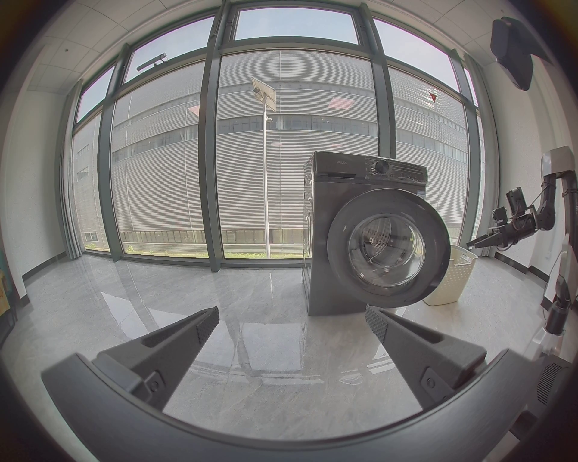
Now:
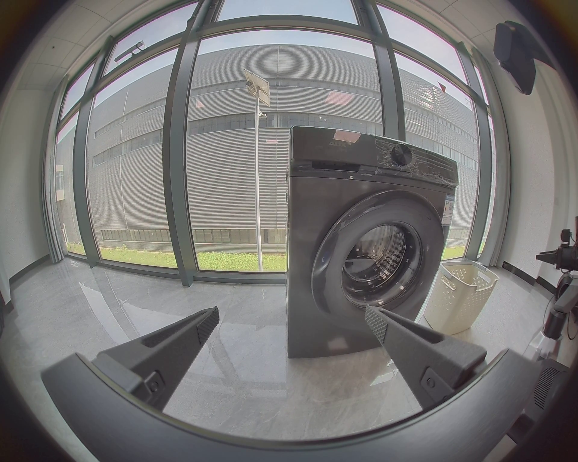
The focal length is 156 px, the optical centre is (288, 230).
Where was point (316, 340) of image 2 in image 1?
[329, 297]
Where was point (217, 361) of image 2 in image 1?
[252, 322]
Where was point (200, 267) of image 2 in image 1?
[226, 256]
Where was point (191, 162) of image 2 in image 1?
[221, 167]
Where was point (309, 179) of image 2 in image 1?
[325, 183]
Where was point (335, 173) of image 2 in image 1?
[340, 179]
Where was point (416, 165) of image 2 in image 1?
[392, 172]
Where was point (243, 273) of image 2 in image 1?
[263, 259]
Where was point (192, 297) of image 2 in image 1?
[220, 280]
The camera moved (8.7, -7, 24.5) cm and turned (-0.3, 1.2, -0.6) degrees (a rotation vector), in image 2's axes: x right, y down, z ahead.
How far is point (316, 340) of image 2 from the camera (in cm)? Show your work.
Same point in image 1: (329, 297)
Lens distortion: too large to triangulate
Estimated depth ≈ 50.3 cm
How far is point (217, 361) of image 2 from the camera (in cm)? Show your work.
Same point in image 1: (252, 322)
Lens distortion: too large to triangulate
Estimated depth ≈ 50.4 cm
